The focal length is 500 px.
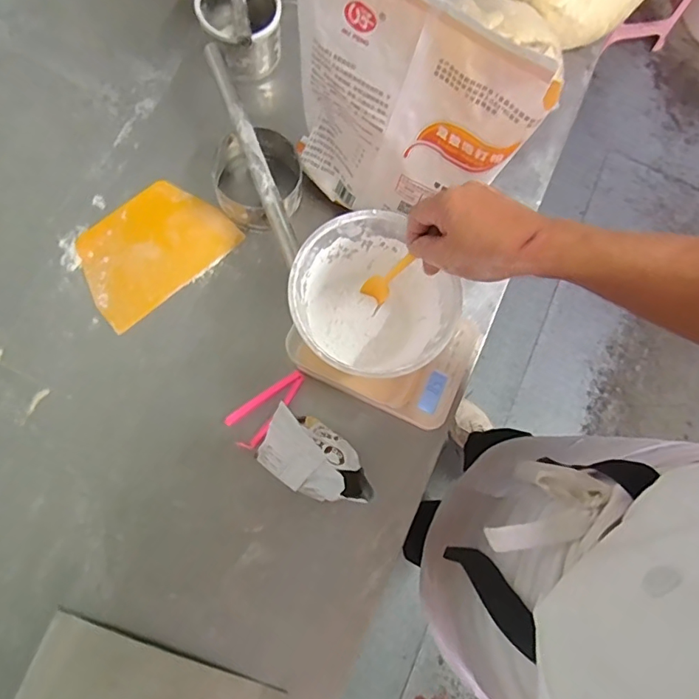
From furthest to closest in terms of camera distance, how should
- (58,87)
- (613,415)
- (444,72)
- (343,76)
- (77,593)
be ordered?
(613,415) → (58,87) → (77,593) → (343,76) → (444,72)

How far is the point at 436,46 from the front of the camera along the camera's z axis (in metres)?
0.413

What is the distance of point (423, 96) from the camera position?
452 mm

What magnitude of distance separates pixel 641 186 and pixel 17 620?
204.2 centimetres

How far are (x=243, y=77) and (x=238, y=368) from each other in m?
0.406

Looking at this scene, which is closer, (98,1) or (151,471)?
(151,471)

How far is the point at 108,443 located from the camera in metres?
0.575

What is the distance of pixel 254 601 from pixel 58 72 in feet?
2.449

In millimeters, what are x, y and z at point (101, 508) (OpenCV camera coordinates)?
(-282, 180, 561)

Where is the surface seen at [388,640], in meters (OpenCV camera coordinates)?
(0.102, 0.765, 1.323)

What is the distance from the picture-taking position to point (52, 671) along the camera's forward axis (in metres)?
0.528

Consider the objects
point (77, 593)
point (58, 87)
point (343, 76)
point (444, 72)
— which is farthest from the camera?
point (58, 87)

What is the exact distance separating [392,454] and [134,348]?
342 mm

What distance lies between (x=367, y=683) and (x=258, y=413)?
1.112 meters

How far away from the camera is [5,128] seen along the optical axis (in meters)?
0.660

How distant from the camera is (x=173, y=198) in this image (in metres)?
0.634

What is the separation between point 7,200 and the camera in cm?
63.8

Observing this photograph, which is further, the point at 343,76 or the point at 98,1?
the point at 98,1

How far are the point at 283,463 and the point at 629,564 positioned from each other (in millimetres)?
312

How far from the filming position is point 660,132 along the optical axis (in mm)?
1810

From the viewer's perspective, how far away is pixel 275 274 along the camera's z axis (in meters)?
0.645

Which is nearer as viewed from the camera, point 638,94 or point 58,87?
point 58,87

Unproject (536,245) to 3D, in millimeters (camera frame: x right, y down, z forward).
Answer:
(149, -83, 396)
